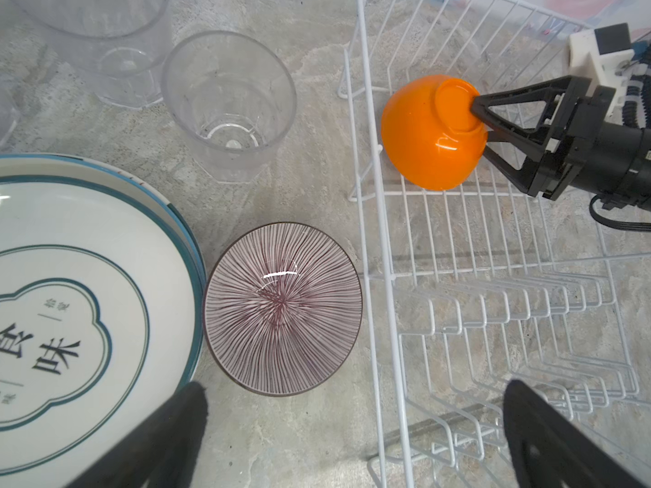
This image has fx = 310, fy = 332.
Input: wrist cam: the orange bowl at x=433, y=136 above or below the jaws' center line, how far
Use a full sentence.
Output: Viewed through the wrist-mounted camera, the orange bowl at x=433, y=136 is displaced vertically from the gripper's boresight by 27 millimetres up.
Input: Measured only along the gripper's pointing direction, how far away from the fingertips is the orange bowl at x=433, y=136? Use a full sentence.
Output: The approach depth from the fingertips to the orange bowl at x=433, y=136 is about 229 millimetres.
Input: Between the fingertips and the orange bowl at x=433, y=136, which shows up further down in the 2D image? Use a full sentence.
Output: In the 2D image, the fingertips appear further down.
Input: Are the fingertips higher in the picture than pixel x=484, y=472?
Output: Yes.
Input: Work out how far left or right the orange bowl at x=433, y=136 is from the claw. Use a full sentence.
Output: For the fingers to line up with the orange bowl at x=433, y=136, the hand should shift 77 millimetres to the right.
